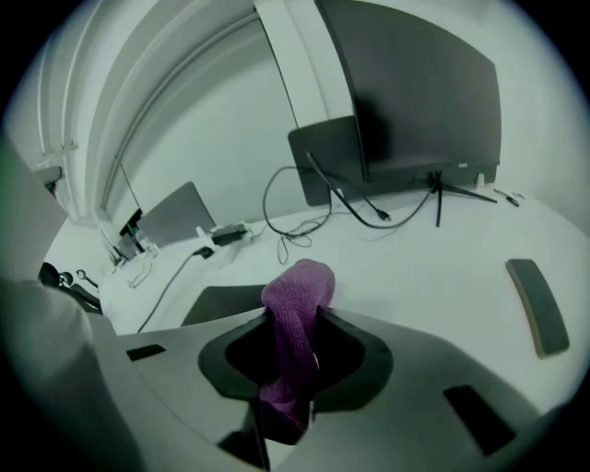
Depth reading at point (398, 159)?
Around 20.8 centimeters.

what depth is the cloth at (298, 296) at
Looks like 9.6 centimeters.

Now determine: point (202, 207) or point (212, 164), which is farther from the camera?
Point (212, 164) is farther.

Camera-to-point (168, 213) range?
Somewhere near 56.9 centimeters.

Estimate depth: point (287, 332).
Approximately 8.2 centimeters.

